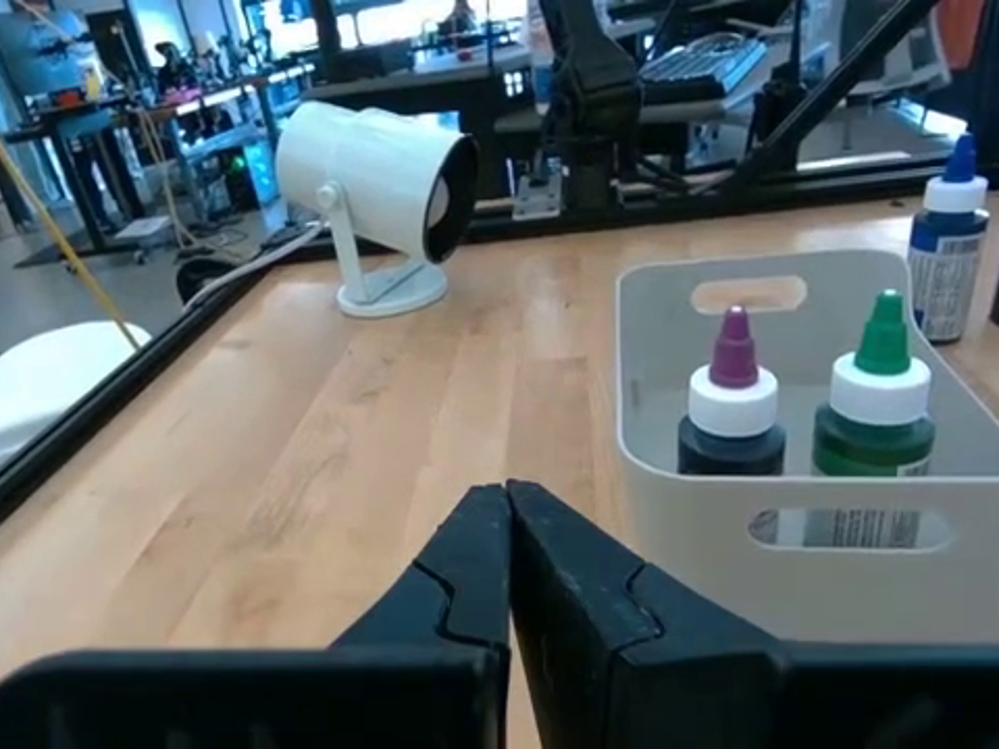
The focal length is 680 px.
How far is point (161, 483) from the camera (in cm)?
42.9
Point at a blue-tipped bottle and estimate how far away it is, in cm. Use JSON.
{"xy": [952, 221], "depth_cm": 38.0}
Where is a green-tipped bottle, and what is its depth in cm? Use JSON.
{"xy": [873, 423], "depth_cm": 22.3}
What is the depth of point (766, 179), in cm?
70.7
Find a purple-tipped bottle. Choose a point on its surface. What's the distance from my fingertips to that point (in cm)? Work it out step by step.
Where the fingertips would meet: at (498, 499), depth: about 11.0 cm
Purple-tipped bottle: at (733, 437), depth: about 23.4 cm
Forward = object depth - fingertip depth = 23.4 - 11.0 = 12.4 cm
Right of the fingertips: about 9.4 cm
Down from the fingertips: about 0.0 cm
Straight-line distance = sqrt(forward^2 + right^2 + down^2) = sqrt(12.4^2 + 9.4^2 + 0.0^2) = 15.6 cm
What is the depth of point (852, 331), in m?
0.364
